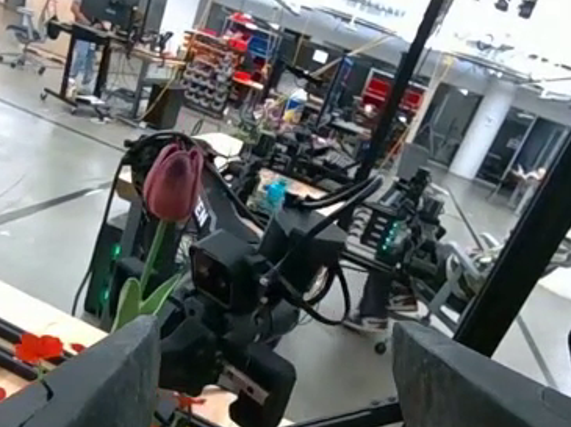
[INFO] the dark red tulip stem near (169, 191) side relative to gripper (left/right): left
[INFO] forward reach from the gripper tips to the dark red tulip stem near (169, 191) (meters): 0.213
